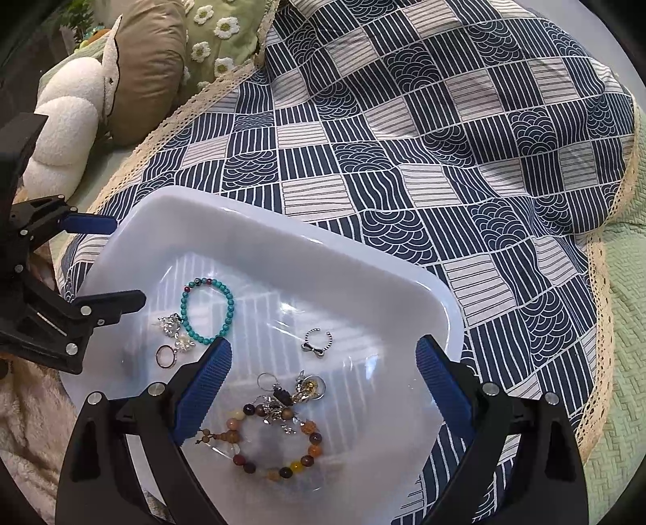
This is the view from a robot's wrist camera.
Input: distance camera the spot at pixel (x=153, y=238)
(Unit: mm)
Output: Maybe 200 mm.
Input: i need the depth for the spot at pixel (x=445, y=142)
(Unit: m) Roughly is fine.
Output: 0.31 m from the camera.
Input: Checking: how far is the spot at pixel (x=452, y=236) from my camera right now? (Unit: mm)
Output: The depth is 250 mm.
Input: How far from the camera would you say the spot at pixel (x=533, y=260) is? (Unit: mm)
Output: Roughly 222 mm from the viewpoint.
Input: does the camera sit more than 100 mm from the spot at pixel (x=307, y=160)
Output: yes
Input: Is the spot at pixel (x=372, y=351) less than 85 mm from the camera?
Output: no
